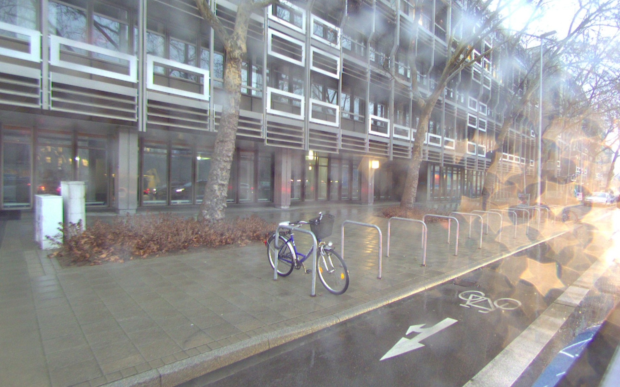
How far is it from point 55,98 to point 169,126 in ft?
12.1

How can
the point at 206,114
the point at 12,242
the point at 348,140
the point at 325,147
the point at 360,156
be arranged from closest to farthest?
the point at 12,242
the point at 206,114
the point at 325,147
the point at 348,140
the point at 360,156

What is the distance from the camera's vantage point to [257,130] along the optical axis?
13931 mm

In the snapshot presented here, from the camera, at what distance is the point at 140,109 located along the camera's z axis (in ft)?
35.1

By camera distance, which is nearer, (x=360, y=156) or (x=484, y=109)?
(x=360, y=156)

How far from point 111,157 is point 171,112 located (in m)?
3.71

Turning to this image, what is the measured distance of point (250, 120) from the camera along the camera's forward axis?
13881mm

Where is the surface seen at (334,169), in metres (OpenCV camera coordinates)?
(1.81, -1.72, 24.67)

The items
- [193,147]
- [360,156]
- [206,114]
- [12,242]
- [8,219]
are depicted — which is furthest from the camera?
[360,156]

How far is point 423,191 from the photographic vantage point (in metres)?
27.2

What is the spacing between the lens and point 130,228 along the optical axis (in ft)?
24.9

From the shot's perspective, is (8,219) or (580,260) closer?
(580,260)

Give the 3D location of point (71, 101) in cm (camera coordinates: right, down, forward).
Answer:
(-693, -258, 942)

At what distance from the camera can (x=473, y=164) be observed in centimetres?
3031

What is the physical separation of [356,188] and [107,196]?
1879cm

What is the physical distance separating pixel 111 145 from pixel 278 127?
7124 millimetres

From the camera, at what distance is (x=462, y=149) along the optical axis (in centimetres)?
3130

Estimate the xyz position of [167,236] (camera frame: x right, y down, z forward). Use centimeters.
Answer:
(-280, 80, 641)

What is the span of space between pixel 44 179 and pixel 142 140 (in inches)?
152

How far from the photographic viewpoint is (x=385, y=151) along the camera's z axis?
22.3 m

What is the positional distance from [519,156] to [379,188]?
29234 mm

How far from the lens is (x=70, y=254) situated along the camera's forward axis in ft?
18.3
